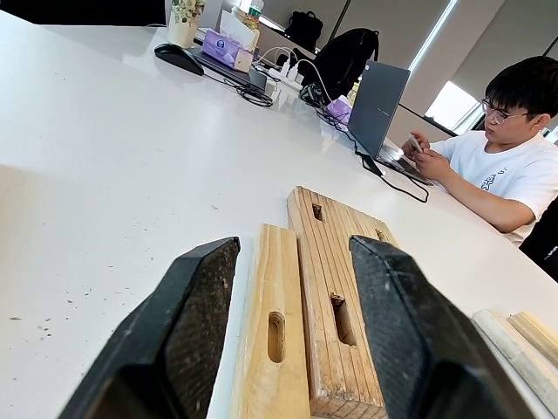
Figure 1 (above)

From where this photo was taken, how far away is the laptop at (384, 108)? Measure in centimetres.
76.7 centimetres.
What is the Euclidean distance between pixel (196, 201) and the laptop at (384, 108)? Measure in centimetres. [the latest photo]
71.6 centimetres.
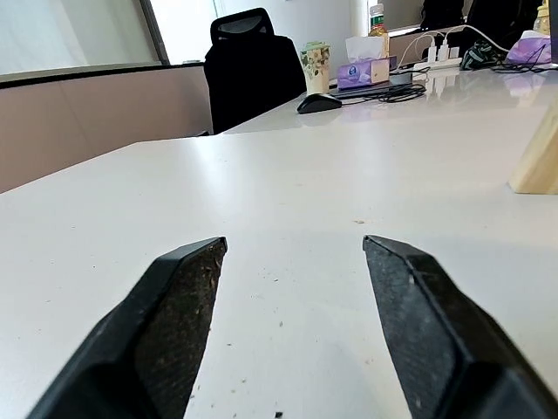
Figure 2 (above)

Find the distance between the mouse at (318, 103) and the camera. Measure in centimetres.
59.8 centimetres.
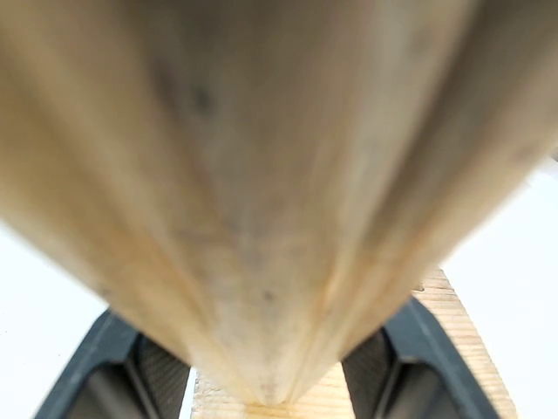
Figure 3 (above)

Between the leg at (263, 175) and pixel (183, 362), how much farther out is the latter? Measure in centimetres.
2.8 centimetres.
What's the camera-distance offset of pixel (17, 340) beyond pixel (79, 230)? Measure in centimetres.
14.0 centimetres.
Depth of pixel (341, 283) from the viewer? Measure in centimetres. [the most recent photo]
5.5 centimetres.
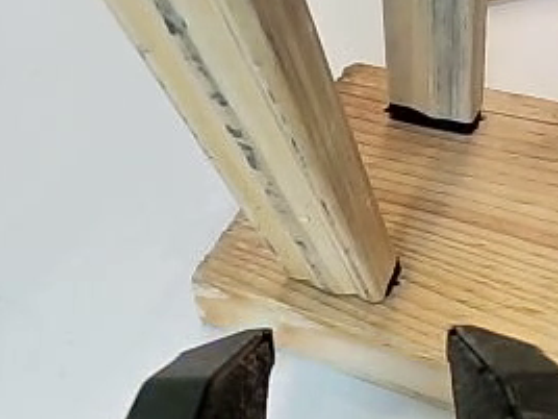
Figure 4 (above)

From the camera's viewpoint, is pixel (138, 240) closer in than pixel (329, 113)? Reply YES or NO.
NO.
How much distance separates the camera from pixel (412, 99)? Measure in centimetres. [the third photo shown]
3.9 centimetres.
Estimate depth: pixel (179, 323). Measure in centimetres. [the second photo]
6.5 centimetres.
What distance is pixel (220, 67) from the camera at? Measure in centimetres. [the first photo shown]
73.3 centimetres.
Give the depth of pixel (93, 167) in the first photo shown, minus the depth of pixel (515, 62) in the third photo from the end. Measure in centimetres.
-55.2 centimetres.
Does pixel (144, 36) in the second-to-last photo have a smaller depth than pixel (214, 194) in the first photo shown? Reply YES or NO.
YES.
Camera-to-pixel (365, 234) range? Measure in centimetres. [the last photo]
17.6 centimetres.
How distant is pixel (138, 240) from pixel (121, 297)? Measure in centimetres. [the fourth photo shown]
2.7 centimetres.
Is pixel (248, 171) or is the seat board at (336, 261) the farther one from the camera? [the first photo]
Pixel (248, 171).
